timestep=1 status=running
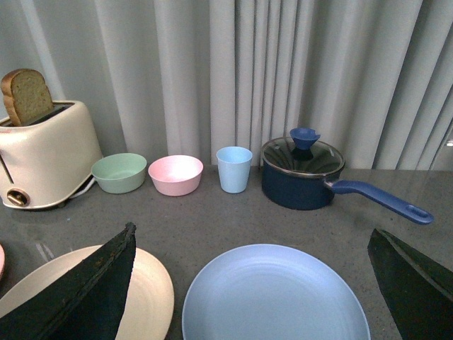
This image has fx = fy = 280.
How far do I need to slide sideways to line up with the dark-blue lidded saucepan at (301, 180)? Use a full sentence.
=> The arm's lateral step to align the jaws with the dark-blue lidded saucepan at (301, 180) is 0.129 m right.
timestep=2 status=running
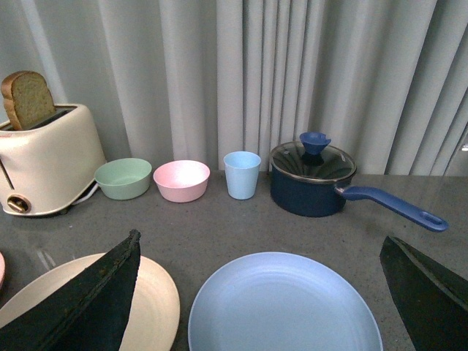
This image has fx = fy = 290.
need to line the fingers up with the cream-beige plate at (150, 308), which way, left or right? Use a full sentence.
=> The cream-beige plate at (150, 308) lies to the gripper's left.
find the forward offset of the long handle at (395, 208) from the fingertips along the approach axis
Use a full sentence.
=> Along the gripper's pointing direction, the long handle at (395, 208) lies ahead of the fingertips by 0.286 m.
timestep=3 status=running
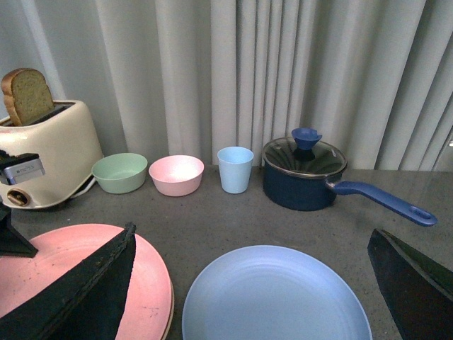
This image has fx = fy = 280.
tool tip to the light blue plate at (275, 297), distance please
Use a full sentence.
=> Right now, the light blue plate at (275, 297) is 0.326 m from the gripper tips.
